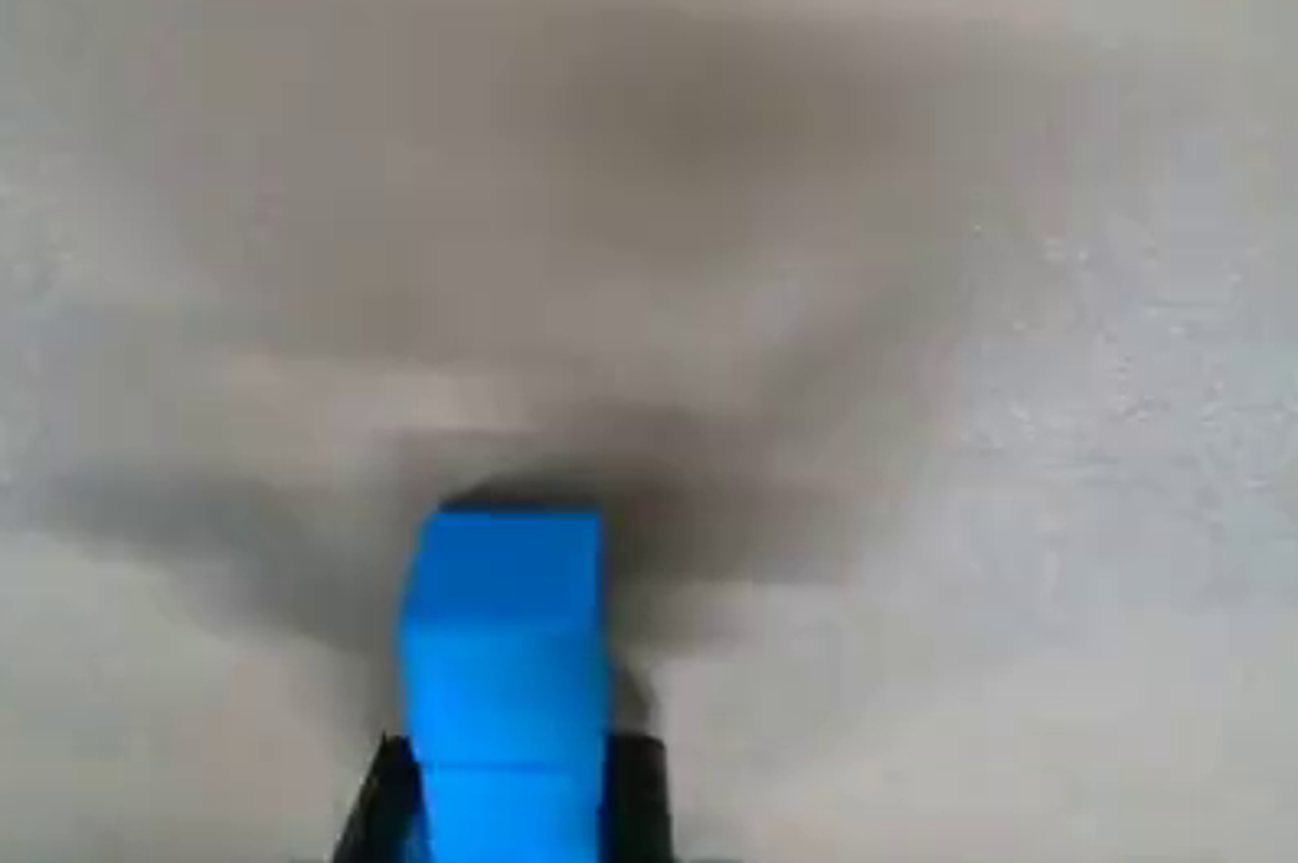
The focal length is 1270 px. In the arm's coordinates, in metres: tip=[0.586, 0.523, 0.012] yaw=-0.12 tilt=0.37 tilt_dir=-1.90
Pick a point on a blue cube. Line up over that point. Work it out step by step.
Blue cube: pixel (508, 652)
Spot straight below the gripper: (529, 792)
Error right in the image: about 0.002 m
Error up in the image: about 0.041 m
Image right, in the arm's axes = (cos(yaw), sin(yaw)) = (cos(-0.12), sin(-0.12)) = (0.993, -0.120)
Image up, in the arm's axes = (-sin(yaw), cos(yaw)) = (0.120, 0.993)
Move = error right * image right + error up * image up = 0.002 * (0.993, -0.120) + 0.041 * (0.120, 0.993) = (0.007, 0.040) m
New position = tip + move = (0.586, 0.523) + (0.007, 0.040) = (0.593, 0.563) m
Distance to move = sqrt(0.007^2 + 0.040^2) = 0.041 m
Lined up before the move (within 0.02 m)? 0.041 >= 0.02, so no
